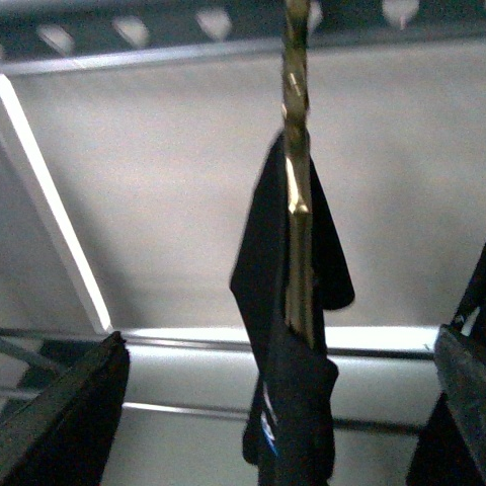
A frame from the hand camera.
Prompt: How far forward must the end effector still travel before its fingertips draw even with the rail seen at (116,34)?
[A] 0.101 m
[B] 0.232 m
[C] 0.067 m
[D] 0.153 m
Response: [B]

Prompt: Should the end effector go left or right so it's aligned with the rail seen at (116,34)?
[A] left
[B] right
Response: [A]

